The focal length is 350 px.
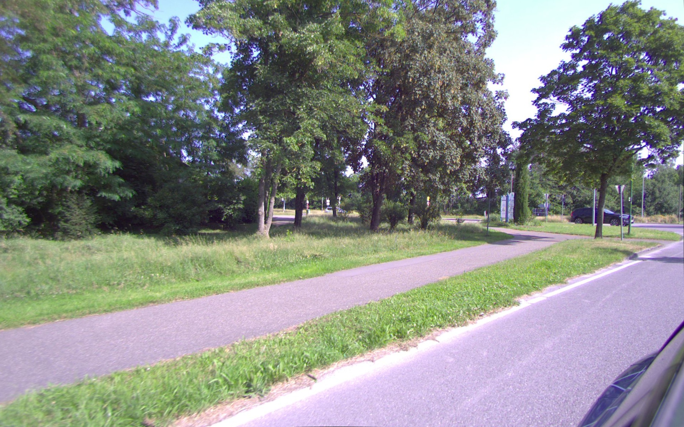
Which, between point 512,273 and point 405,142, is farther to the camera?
point 405,142

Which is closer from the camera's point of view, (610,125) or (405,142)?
(405,142)

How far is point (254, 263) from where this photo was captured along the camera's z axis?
858 cm

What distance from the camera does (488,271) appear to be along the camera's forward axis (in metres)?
8.24

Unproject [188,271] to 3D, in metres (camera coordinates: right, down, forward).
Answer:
(-3.05, 1.23, 7.26)

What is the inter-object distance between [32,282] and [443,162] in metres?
12.4

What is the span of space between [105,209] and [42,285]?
49.8 ft

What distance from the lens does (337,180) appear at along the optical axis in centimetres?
3333

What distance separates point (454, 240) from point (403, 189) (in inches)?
418

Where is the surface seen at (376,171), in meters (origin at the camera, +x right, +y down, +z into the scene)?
(2.00, -1.86, 18.08)

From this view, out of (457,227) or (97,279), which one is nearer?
(97,279)

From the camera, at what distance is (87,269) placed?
6.39 meters

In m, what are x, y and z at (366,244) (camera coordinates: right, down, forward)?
(1.04, 1.26, 12.92)

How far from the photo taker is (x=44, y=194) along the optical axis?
15710 mm

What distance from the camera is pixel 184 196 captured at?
1651cm

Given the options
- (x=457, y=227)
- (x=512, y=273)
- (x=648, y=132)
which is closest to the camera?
(x=512, y=273)

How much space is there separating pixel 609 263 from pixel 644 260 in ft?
6.13

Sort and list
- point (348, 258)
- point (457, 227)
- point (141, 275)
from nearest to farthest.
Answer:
point (141, 275), point (348, 258), point (457, 227)

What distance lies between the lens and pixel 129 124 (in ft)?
51.6

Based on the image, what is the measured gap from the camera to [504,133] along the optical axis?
1606 centimetres

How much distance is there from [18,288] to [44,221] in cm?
1310

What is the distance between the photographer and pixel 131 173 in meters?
18.1

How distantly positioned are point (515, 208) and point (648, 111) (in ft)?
54.6
